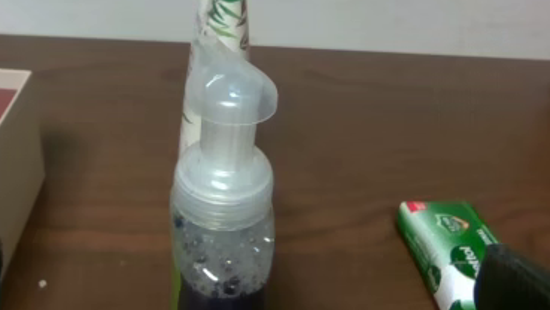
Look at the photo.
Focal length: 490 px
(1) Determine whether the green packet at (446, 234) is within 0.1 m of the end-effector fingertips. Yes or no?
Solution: No
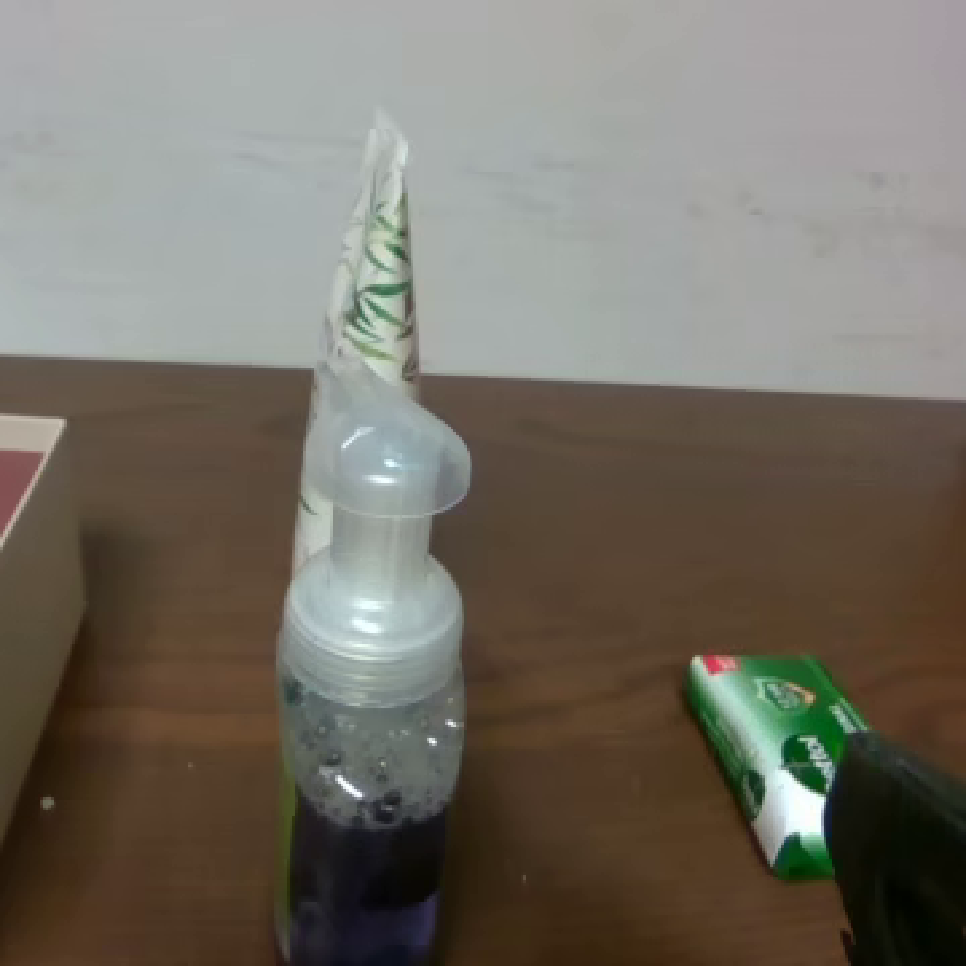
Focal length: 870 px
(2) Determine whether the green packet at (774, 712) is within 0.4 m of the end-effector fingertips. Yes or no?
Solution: Yes
